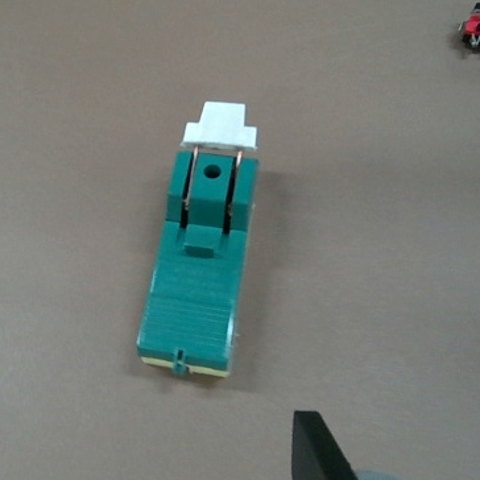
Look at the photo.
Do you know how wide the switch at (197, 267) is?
approx. 0.043m
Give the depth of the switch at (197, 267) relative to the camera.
approx. 0.254m
